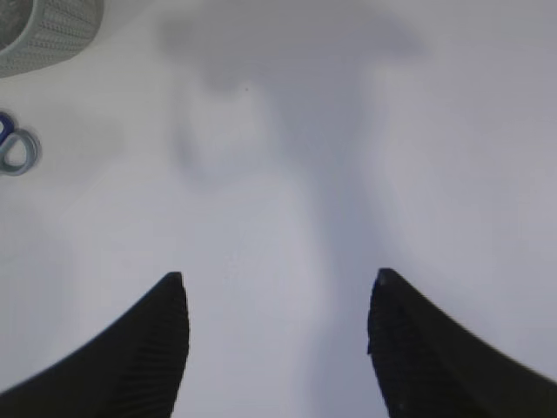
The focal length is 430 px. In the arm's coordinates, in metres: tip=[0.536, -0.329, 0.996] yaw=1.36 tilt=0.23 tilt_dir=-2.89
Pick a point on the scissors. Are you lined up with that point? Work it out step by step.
Scissors: at (10, 135)
Spot straight below the gripper: (298, 168)
Offset right in the image: about -0.212 m
Offset up in the image: about 0.023 m
Image right, in the arm's axes = (cos(yaw), sin(yaw)) = (cos(1.36), sin(1.36)) = (0.209, 0.978)
Image up, in the arm's axes = (-sin(yaw), cos(yaw)) = (-0.978, 0.209)
Move = offset right * image right + offset up * image up = -0.212 * (0.209, 0.978) + 0.023 * (-0.978, 0.209) = (-0.067, -0.203) m
Target = tip + move = (0.536, -0.329) + (-0.067, -0.203) = (0.469, -0.532) m
Length of the move = sqrt((-0.067)^2 + (-0.203)^2) = 0.214 m
Lined up (within 0.02 m)? 0.214 >= 0.02, so no
